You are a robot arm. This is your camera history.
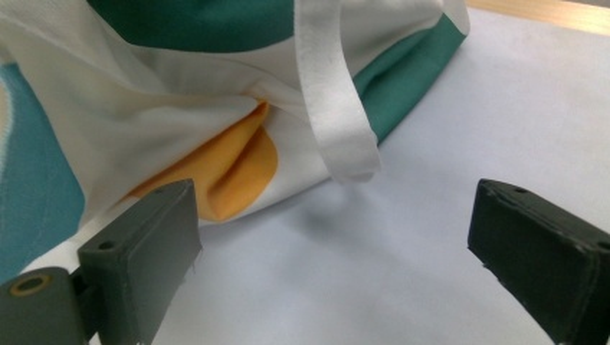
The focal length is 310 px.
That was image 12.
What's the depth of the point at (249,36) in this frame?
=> 14.9 cm from the camera.
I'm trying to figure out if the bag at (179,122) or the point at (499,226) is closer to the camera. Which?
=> the point at (499,226)
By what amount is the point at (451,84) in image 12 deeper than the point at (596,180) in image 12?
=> By about 6.4 cm.
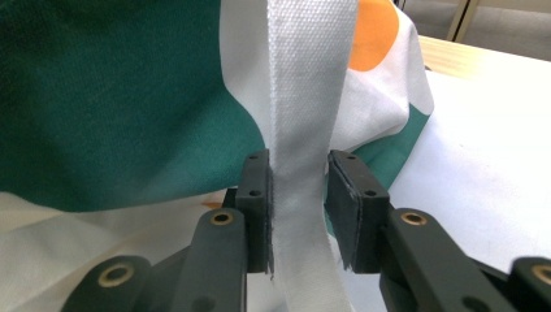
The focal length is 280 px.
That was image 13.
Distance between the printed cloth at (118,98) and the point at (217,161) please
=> They're about 4.4 cm apart.
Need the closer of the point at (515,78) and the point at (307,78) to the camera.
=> It looks like the point at (307,78) is nearer.
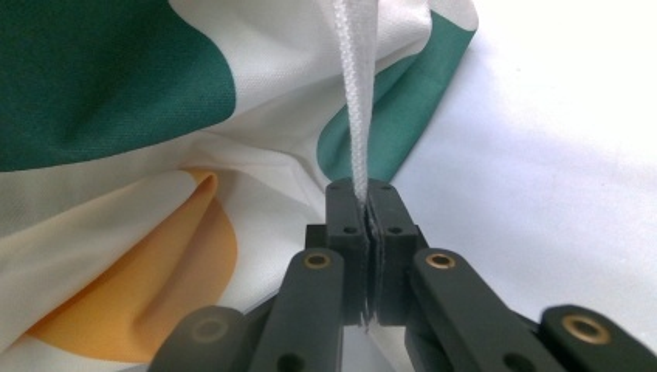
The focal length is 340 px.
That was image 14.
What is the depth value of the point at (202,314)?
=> Depth: 6.0 cm.
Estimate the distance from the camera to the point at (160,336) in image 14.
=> Maybe 14.2 cm.
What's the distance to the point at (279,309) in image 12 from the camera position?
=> 16.1 cm or so.
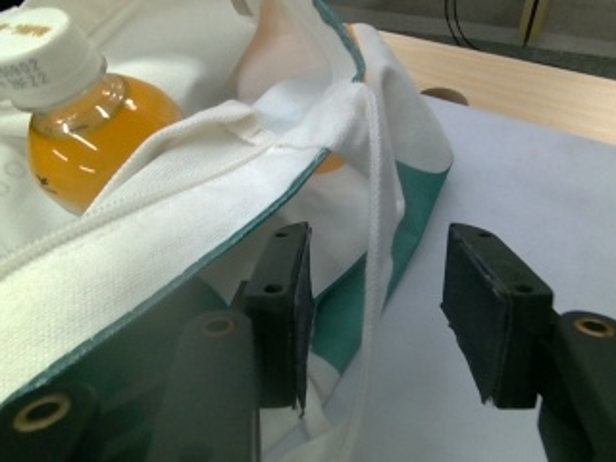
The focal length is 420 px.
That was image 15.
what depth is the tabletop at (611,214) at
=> 23.8 cm from the camera.
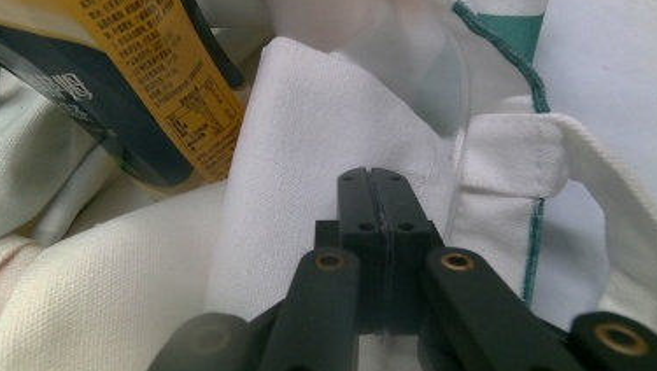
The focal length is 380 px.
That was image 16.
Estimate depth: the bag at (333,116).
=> About 9.8 cm.
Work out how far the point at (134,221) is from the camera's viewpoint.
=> Maybe 11.3 cm.
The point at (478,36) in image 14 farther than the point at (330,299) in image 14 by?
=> Something like 17.7 cm.
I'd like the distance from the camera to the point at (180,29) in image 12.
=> It's about 13.7 cm away.
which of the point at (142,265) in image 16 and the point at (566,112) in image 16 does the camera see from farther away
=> I think the point at (566,112) in image 16.
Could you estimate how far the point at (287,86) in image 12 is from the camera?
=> 21.0 cm, roughly.
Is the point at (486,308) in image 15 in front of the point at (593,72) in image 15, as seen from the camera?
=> Yes.
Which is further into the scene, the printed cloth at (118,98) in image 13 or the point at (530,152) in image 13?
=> The point at (530,152) in image 13.
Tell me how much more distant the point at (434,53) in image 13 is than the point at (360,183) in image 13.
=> Estimated 26.1 cm.
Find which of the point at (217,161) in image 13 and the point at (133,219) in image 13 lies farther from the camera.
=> That's the point at (133,219) in image 13.
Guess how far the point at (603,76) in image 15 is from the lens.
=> I'd estimate 117.1 cm.
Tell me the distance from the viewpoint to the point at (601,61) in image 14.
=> I'd say 20.0 cm.
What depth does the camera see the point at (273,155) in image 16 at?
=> It's about 9.2 cm away.
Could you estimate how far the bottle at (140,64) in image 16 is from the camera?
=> Estimated at 9.4 cm.
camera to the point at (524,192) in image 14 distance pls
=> Looks like 16.6 cm.
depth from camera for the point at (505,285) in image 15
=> It's about 7.1 cm away.
